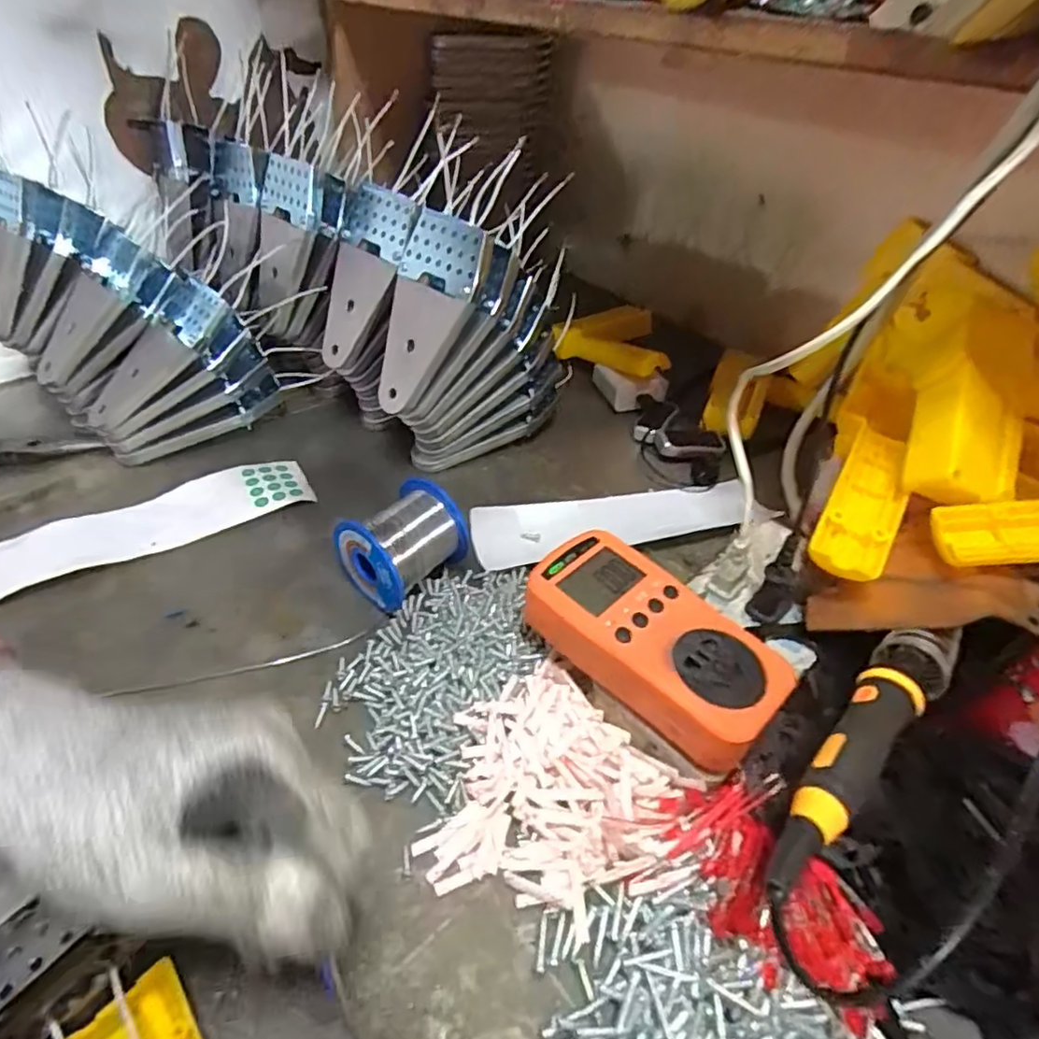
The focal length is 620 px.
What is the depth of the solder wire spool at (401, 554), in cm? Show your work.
Edges: (351, 581), (453, 500)
Actual span ≈ 8.4 cm
Apparent span = sqrt((453 - 351)^2 + (581 - 500)^2) = 130 px
Depth = focal length * actual span / apparent span = 620 * 8.4 / 130 = 40.1 cm
